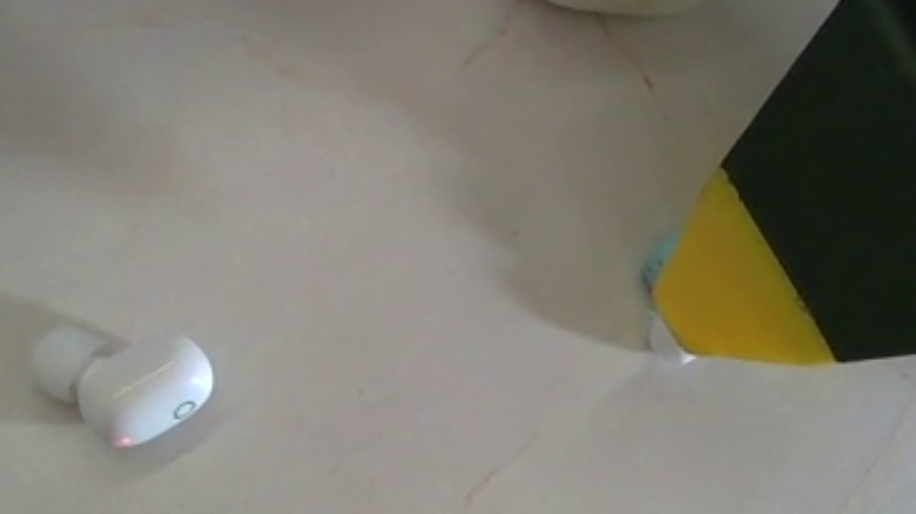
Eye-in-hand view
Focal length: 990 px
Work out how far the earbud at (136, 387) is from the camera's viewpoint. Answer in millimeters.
157
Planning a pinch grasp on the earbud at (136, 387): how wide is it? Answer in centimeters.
1.6
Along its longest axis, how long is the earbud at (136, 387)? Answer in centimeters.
2.7
